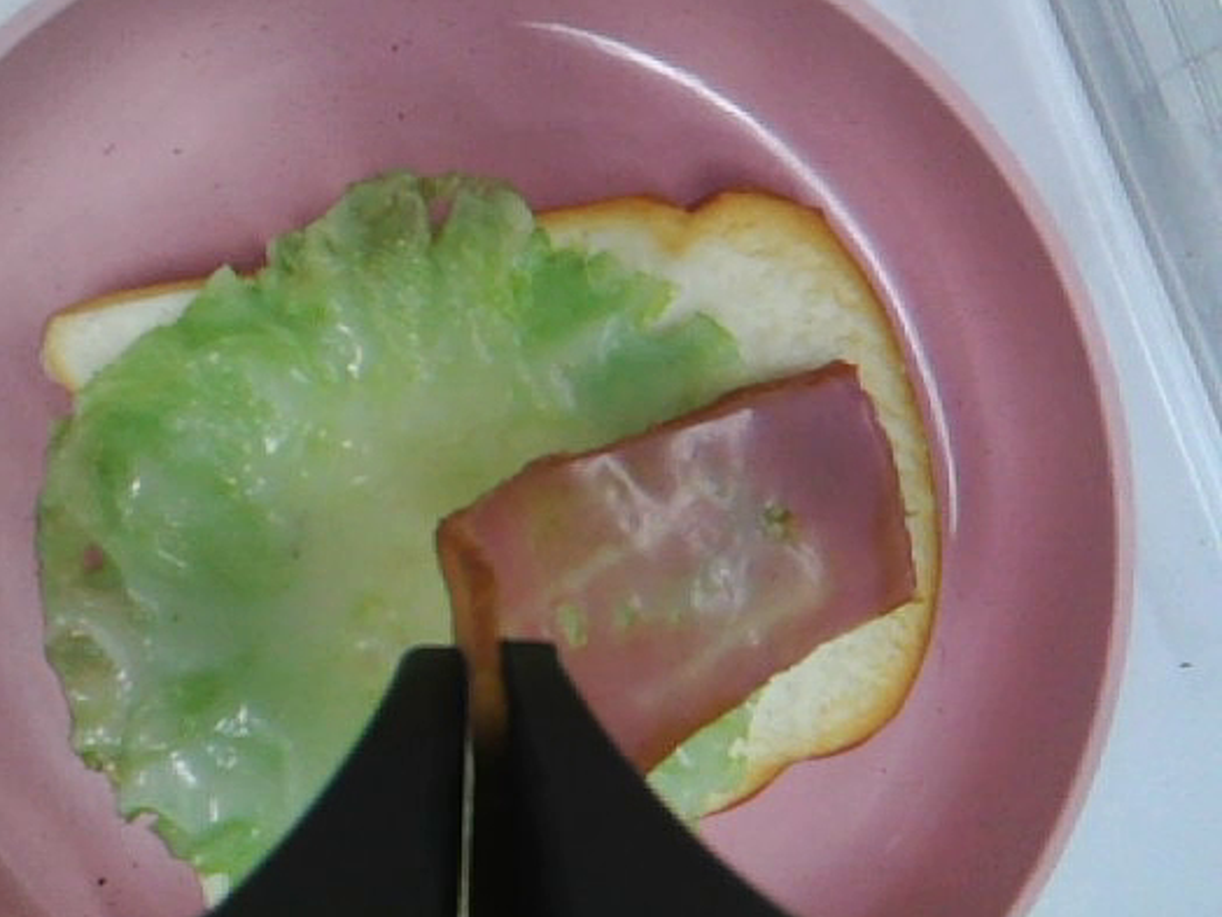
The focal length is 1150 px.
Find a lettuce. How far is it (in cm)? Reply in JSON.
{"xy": [255, 474], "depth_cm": 17.3}
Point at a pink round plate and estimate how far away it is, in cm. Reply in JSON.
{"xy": [192, 96], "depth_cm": 18.9}
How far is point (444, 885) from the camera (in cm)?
7.9
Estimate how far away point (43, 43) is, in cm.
17.0
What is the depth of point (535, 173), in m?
0.199
